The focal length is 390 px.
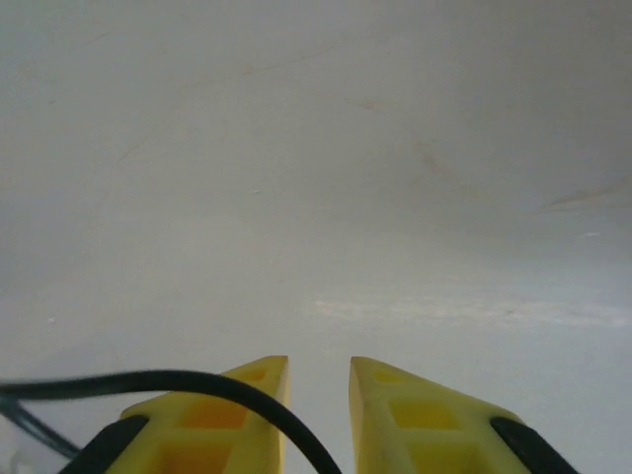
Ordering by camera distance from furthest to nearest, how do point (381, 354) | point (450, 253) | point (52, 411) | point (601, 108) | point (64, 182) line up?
point (52, 411), point (64, 182), point (381, 354), point (450, 253), point (601, 108)

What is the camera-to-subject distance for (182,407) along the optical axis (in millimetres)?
68

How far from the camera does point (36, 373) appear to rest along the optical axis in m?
0.259

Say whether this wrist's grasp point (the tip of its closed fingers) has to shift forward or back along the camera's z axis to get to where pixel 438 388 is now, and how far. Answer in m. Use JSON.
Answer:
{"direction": "back", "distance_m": 0.020}

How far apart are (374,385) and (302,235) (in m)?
0.078

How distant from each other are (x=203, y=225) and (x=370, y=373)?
0.348 ft

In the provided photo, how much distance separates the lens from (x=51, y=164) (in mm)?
189

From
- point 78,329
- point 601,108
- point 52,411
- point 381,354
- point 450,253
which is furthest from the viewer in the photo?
point 52,411

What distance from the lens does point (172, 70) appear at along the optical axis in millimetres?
147

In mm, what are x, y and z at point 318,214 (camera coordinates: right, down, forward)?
(2, -8, 141)

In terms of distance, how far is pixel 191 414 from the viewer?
0.068m

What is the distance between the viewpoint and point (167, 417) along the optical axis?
0.211 feet

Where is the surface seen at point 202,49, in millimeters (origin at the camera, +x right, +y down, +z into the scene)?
(-40, -68, 139)

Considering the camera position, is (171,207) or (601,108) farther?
(171,207)

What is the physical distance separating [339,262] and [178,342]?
0.100 m

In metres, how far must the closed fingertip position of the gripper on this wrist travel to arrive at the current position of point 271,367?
0.016

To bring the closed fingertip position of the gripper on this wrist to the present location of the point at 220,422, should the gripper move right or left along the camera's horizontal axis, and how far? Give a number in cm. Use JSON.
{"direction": "left", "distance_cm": 1.9}

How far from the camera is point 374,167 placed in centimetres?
12.8

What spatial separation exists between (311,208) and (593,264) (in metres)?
0.089

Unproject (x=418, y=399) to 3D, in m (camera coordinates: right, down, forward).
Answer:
(0.019, 0.030, 0.072)

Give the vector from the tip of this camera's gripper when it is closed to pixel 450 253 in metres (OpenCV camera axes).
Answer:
(0.043, -0.028, 0.032)

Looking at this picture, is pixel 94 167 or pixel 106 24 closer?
pixel 106 24

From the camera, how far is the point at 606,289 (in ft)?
0.366

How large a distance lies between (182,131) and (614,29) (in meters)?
0.139

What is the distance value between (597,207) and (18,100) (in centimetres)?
24.2

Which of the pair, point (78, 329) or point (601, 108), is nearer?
point (601, 108)

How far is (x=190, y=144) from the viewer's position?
0.504 feet
